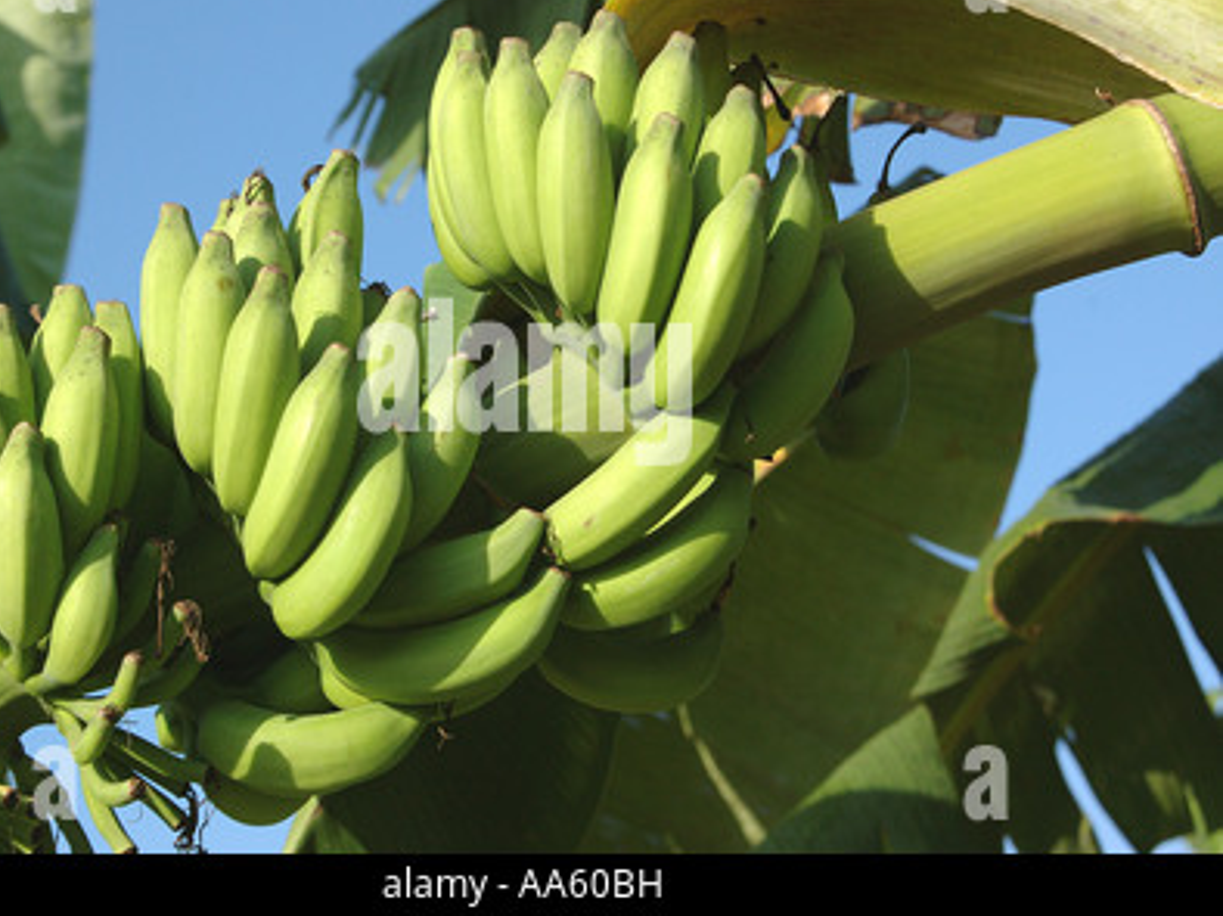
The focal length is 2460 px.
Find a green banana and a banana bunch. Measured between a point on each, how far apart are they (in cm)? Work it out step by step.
Green banana: pixel (451, 647), depth ≈ 115.7 cm
Banana bunch: pixel (54, 489), depth ≈ 116.0 cm
Gap across the image ≈ 20.1 cm
Depth gap = 116.0 - 115.7 = 0.3 cm
Distance = √(gap across the image² + depth gap²) = √(20.1² + 0.3²) = 20.1 cm
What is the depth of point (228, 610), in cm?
123.0
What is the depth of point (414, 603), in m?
1.165
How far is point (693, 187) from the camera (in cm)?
121.2
